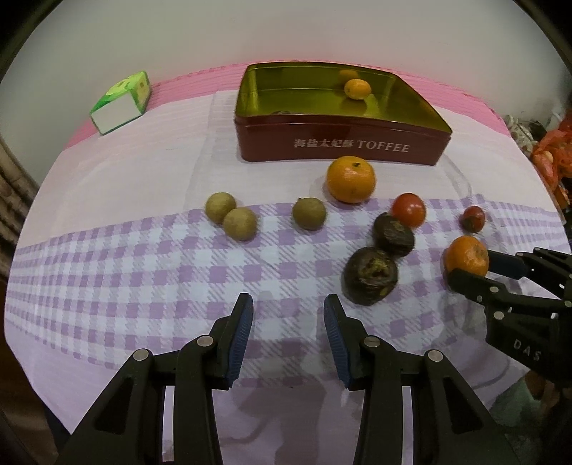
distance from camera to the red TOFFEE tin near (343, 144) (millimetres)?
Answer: 190 mm
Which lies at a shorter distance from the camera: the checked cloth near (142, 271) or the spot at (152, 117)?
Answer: the checked cloth near (142, 271)
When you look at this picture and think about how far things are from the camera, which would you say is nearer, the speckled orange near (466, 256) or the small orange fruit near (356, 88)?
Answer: the speckled orange
